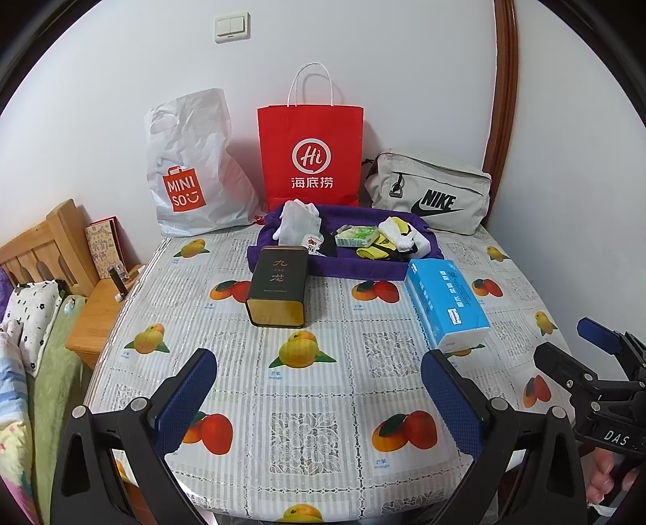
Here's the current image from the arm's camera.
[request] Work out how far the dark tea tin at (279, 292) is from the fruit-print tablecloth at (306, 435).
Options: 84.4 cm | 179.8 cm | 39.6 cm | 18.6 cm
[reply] 18.6 cm
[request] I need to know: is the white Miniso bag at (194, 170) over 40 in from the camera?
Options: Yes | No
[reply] No
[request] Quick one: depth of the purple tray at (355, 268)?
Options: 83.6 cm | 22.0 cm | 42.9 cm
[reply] 42.9 cm
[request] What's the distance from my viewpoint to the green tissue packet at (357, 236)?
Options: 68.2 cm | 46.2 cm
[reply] 46.2 cm
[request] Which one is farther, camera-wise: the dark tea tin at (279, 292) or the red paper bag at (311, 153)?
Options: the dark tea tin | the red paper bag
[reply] the red paper bag
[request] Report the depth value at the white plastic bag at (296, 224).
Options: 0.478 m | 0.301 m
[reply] 0.478 m
